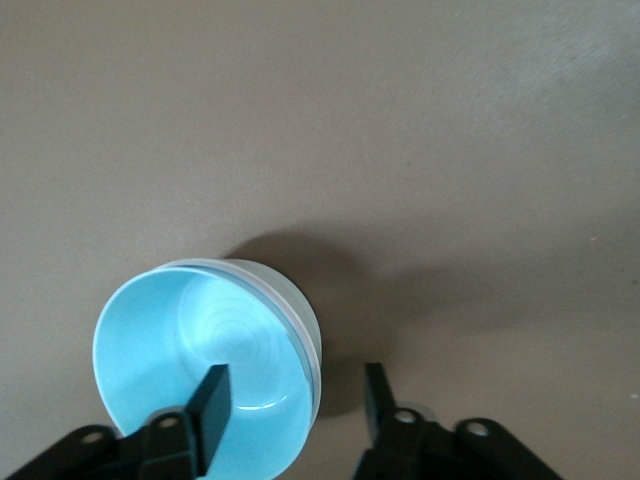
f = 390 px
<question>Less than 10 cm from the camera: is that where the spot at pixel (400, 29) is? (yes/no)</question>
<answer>No.</answer>
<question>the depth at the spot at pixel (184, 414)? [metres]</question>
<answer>The camera is 0.118 m from the spot at pixel (184, 414).</answer>
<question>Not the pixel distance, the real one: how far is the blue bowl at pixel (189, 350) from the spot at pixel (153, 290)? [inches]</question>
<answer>Roughly 1.9 in.</answer>
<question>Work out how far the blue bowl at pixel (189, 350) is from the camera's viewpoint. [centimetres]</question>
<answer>I'd say 22.5 cm.</answer>
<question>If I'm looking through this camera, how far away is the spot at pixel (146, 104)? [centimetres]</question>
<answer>About 23.0 cm from the camera.</answer>
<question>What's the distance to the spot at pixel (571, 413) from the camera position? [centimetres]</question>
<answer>Looks like 20.1 cm.</answer>
